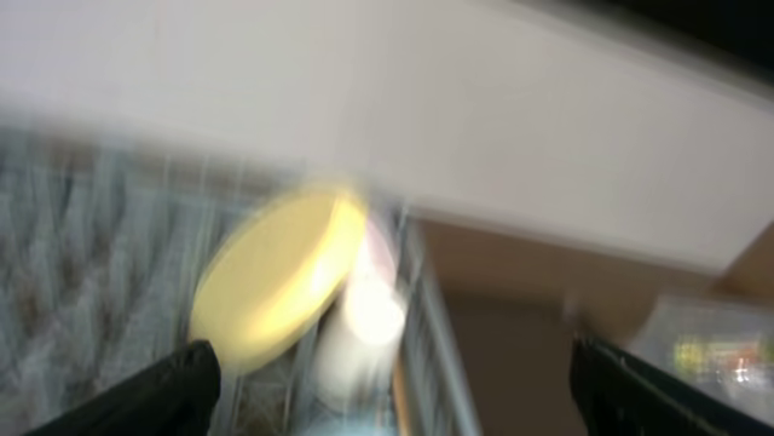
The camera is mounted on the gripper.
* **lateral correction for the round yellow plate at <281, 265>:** Left.
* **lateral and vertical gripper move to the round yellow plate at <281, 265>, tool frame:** Left: 8.1 centimeters / down: 8.9 centimeters.
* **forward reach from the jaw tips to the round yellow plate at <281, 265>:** 17.8 centimeters.
